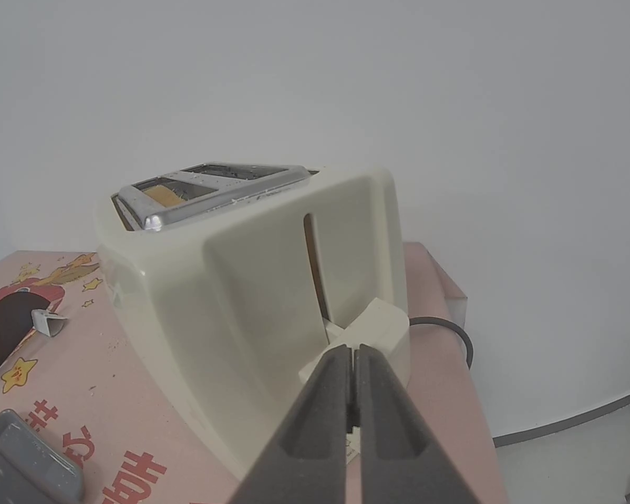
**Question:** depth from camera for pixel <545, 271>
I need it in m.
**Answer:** Somewhere near 0.330 m.

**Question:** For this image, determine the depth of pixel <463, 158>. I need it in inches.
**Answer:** 11.4 in, roughly.

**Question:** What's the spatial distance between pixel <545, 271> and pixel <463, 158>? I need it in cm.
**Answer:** Around 23.1 cm.

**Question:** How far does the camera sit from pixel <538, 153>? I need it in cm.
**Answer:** Depth: 26.1 cm.

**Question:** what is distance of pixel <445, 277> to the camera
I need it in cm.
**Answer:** Roughly 36.1 cm from the viewpoint.

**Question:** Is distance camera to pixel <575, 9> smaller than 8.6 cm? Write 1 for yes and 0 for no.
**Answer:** 0

